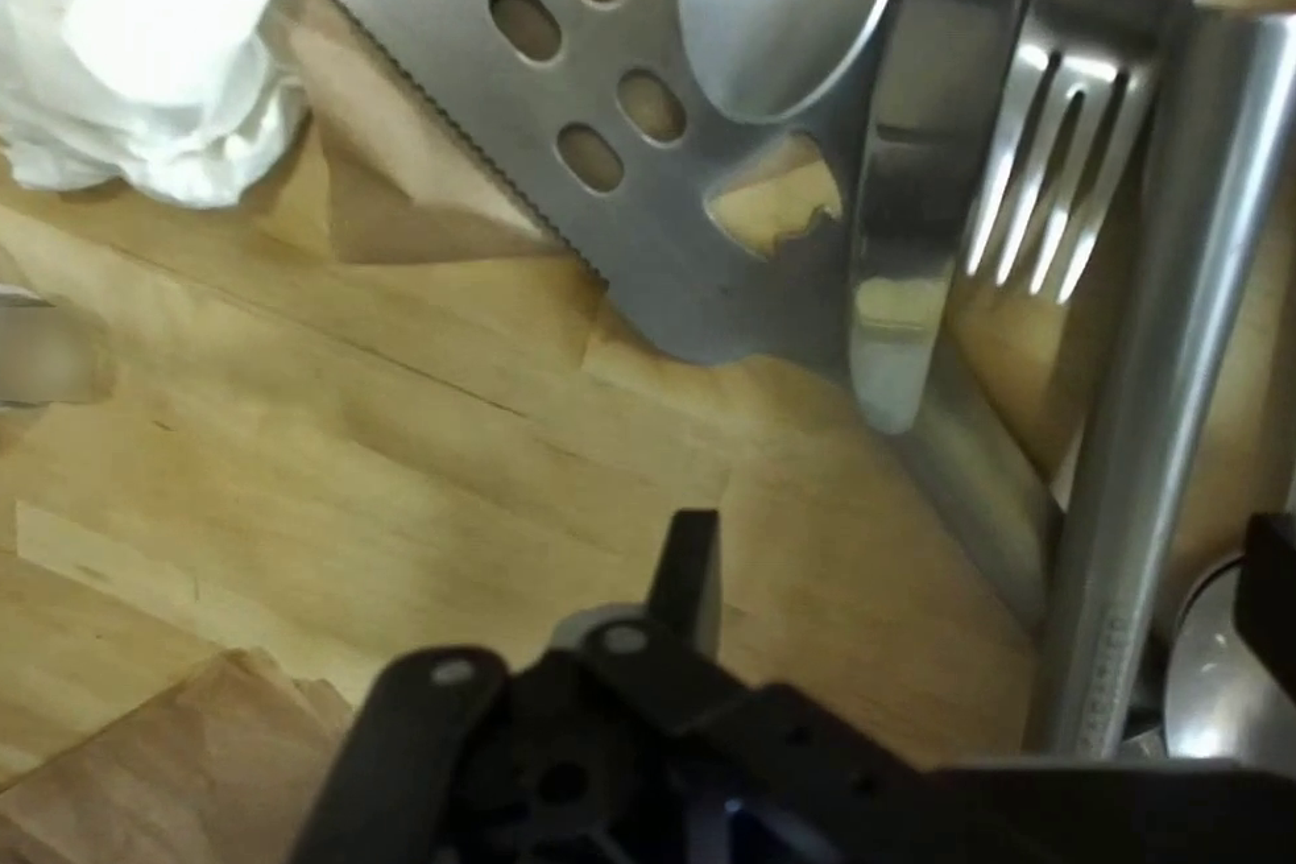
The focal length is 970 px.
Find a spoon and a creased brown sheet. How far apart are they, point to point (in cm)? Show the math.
Spoon: at (789, 33), depth: about 17.0 cm
Creased brown sheet: at (182, 786), depth: about 31.8 cm
Gap across the image: about 27.2 cm
Depth gap = 31.8 - 17.0 = 14.8 cm
Straight-line distance = sqrt(gap across the image^2 + depth gap^2) = sqrt(27.2^2 + 14.8^2) = 31.0 cm
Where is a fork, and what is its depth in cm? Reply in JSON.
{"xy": [1105, 27], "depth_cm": 17.0}
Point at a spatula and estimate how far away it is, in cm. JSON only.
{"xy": [700, 285], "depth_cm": 20.7}
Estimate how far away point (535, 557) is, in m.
0.251
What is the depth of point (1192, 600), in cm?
21.5
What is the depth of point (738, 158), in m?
0.188
